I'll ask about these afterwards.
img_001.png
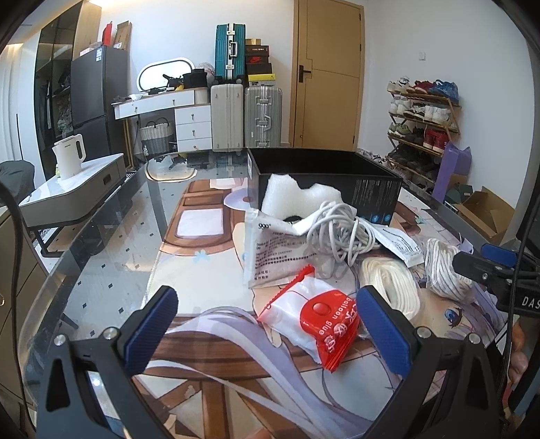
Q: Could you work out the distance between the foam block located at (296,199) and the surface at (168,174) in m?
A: 0.364
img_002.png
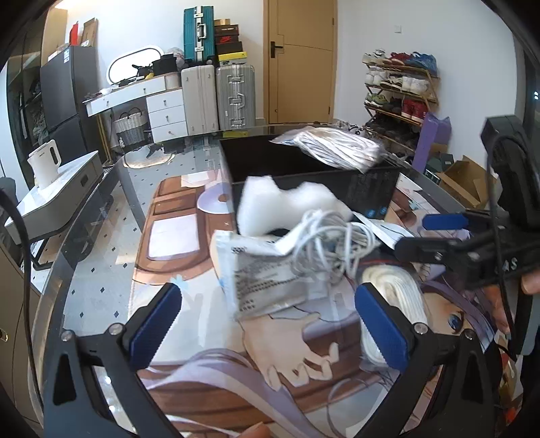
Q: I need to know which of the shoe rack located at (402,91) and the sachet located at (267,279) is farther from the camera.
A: shoe rack
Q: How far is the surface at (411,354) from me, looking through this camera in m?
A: 0.050
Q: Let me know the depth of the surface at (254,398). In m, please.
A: 0.094
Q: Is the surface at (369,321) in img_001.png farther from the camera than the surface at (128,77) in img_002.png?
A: no
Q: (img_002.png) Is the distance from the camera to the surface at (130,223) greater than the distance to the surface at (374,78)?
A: no
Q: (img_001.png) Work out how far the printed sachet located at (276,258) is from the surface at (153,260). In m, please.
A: 0.126
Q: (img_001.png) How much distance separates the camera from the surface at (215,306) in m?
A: 0.150
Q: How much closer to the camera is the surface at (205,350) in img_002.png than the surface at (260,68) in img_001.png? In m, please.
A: 1.523
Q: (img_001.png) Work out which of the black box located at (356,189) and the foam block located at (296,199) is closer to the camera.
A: foam block
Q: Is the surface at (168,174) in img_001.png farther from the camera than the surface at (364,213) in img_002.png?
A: yes
